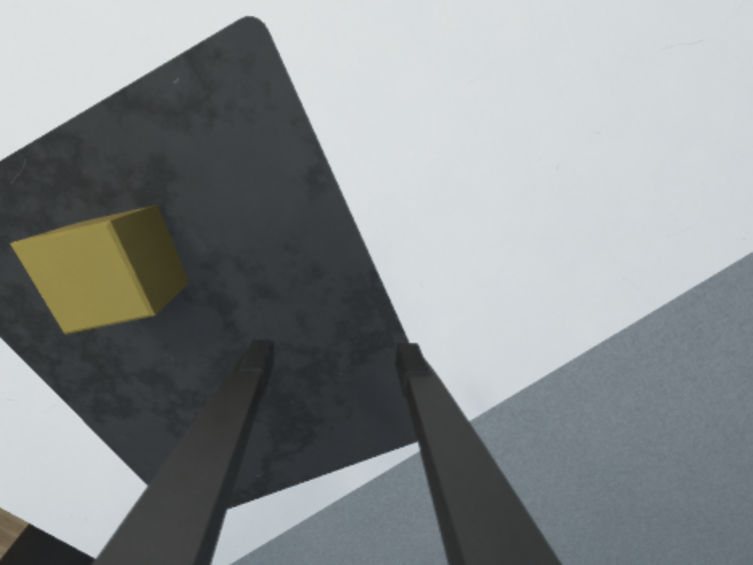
> Lateral shift needed to align the end effector with the cube?
0.09 m left
> 0.04 m forward along the gripper axis — would that still leave it short of the point at x=0, y=449?
Yes
> How much farther forward along the approach axis is the point at x=411, y=245 than the fingertips?
0.06 m
> If the gripper were to line up with the point at x=449, y=300, would it shift left or right?
Right
> Does the end effector need a leftward or rightward shift to align with the point at x=411, y=245?
Right
> Give the lateral move that would center the gripper on the point at x=0, y=449.
0.23 m left
> Determine if the end effector, advanced 0.12 m along its pointing direction, would still be short of the point at x=449, y=300.
No
